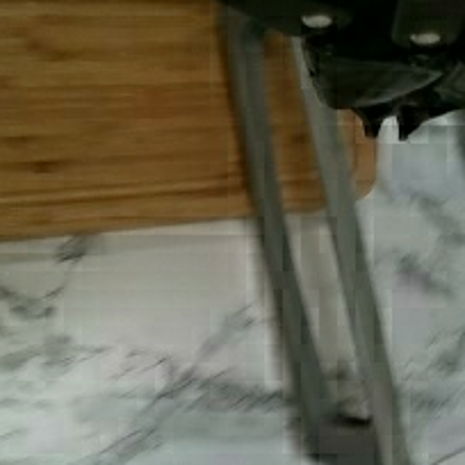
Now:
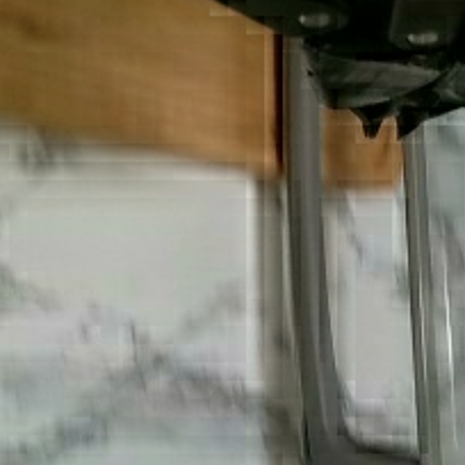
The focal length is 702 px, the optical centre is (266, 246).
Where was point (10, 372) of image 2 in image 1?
[82, 408]
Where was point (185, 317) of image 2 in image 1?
[206, 344]
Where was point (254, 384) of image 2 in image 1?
[272, 384]
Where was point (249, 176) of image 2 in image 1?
[240, 225]
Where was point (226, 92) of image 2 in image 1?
[200, 171]
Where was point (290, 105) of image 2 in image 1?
[252, 167]
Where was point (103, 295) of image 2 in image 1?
[138, 341]
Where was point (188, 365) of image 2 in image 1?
[214, 379]
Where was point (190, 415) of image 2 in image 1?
[223, 416]
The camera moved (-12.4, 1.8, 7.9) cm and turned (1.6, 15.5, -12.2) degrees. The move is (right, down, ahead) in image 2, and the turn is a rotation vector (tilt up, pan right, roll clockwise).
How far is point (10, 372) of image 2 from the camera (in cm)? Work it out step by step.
Match in image 1: (82, 408)
Lens distortion: small
With the camera's turn undone = (82, 408) rotated by (-1.6, -15.5, 12.2) degrees = (-182, 380)
Shift in x = -182 - 10 = -192 px
Pixels from centre = -182 - 266 = -448 px
Depth = (focal length * move right - pixels from centre * move ahead) / shift = (702 * (-12.4) - (-448) * 7.9) / (-192) = (-8704.8 - (-3539.2)) / (-192) = -5165.6 / (-192) = 26.9 cm
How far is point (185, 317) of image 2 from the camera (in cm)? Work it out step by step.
Match in image 1: (206, 344)
Lens distortion: small
With the camera's turn undone = (206, 344) rotated by (-1.6, -15.5, 12.2) degrees = (-18, 334)
Shift in x = -18 - 185 = -203 px
Pixels from centre = -18 - 266 = -284 px
Depth = (focal length * move right - pixels from centre * move ahead) / shift = (702 * (-12.4) - (-284) * 7.9) / (-203) = (-8704.8 - (-2243.6)) / (-203) = -6461.2 / (-203) = 31.8 cm
